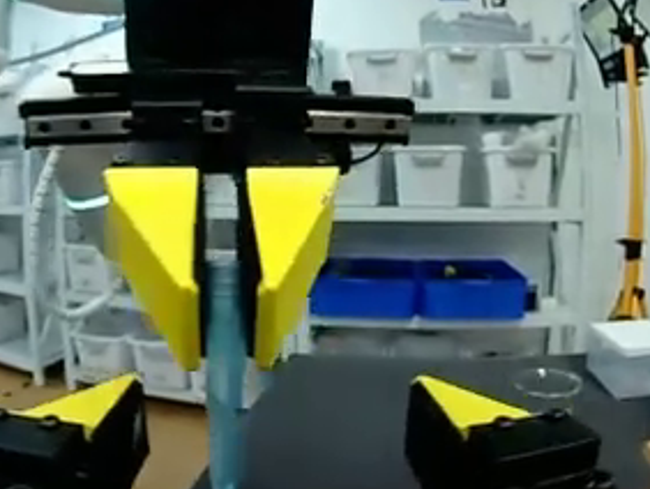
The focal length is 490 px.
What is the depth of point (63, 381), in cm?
231.5
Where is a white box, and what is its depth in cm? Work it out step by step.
Location: (425, 171)
Opposite edges: (428, 146), (428, 206)
Span in pixels = 206 - 146 = 60 px
Physical span ~ 22.9 cm
Depth = focal length * physical span / span in pixels = 490 * 22.9 / 60 = 187.0 cm
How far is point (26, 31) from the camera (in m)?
2.905
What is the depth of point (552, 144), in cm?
165.7
